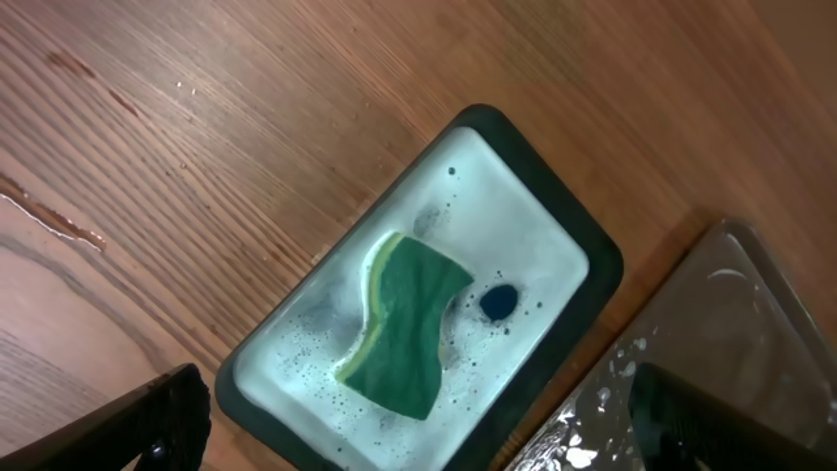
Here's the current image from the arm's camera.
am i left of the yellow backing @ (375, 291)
nope
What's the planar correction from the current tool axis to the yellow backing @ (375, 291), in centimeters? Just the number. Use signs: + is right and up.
[-3.0, -9.0]
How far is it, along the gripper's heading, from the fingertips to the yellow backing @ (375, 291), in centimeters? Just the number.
17.6
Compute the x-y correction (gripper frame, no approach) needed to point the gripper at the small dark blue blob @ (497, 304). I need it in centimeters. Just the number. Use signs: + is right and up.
[6.3, -12.6]
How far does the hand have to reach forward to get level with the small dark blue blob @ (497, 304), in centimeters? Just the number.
21.1
